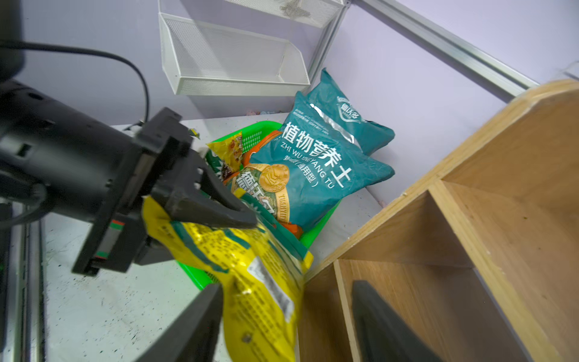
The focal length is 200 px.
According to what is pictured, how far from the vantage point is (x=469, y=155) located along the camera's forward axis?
138mm

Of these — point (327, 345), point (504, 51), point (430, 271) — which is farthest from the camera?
point (504, 51)

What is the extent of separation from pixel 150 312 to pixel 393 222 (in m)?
0.356

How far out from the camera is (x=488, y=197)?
0.535ft

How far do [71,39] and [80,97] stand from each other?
4.32 inches

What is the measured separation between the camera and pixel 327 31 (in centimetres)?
65.4

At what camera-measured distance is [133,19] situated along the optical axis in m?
0.389

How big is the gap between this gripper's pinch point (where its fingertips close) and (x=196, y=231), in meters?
0.076

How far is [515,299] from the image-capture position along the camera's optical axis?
10.7 cm

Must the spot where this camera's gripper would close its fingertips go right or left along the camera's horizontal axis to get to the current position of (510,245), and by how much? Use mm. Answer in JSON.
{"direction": "right", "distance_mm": 146}

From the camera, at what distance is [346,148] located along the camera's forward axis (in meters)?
0.341

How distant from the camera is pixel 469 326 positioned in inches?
10.58

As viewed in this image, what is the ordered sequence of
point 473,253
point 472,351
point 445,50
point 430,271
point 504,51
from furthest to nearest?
point 445,50
point 504,51
point 430,271
point 472,351
point 473,253

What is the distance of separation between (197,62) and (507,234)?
57.1 centimetres

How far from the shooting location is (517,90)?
0.368 m

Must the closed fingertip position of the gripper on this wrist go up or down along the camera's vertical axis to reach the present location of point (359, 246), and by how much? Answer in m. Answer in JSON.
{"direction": "down", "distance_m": 0.025}

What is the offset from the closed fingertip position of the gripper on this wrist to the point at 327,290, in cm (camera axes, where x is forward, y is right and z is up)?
(28.5, 7.7, -14.7)

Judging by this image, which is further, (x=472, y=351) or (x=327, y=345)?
(x=327, y=345)

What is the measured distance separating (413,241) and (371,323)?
20.3 centimetres

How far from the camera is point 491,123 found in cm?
12.8

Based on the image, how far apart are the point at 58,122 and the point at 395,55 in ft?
2.126

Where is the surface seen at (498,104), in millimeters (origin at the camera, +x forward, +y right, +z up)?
(401, 421, 134)

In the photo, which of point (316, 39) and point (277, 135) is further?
point (316, 39)

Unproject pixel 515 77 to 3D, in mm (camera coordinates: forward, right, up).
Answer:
(368, 419, 170)

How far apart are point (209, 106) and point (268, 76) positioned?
0.654 ft

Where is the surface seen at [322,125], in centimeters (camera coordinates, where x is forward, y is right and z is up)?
(36.7, 6.6, 8.8)
